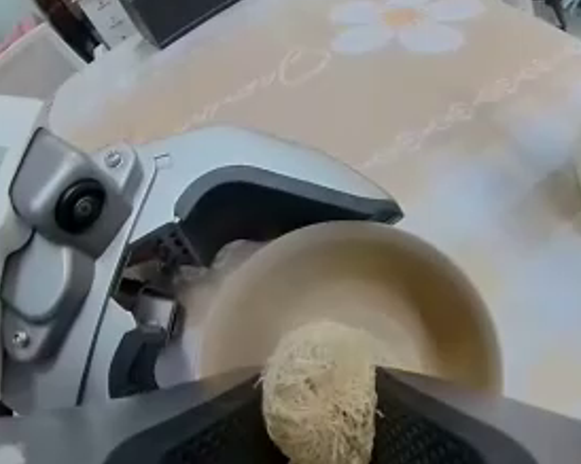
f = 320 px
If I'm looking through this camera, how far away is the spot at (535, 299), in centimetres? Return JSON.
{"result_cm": 13.6}
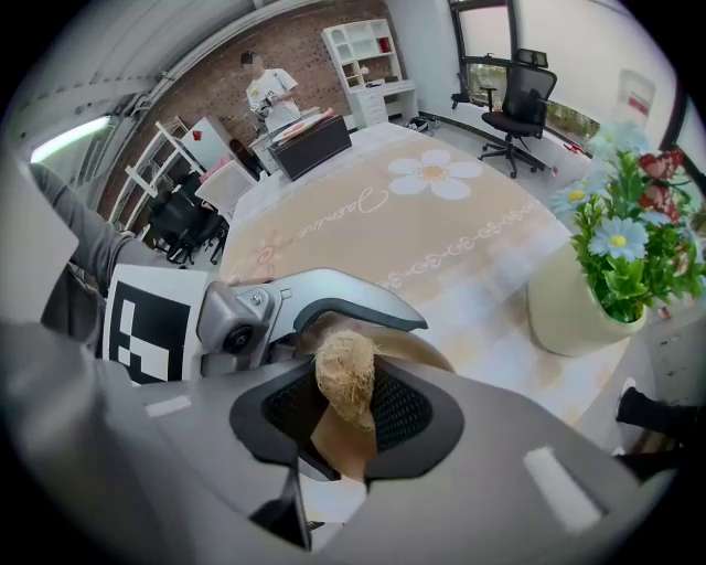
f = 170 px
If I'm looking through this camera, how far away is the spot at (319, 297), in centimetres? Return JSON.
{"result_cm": 10.7}
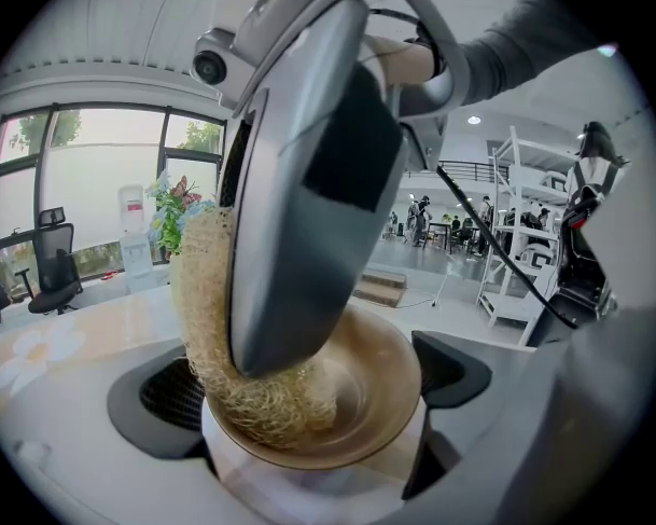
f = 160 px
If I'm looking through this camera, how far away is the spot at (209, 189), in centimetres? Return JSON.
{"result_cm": 190.5}
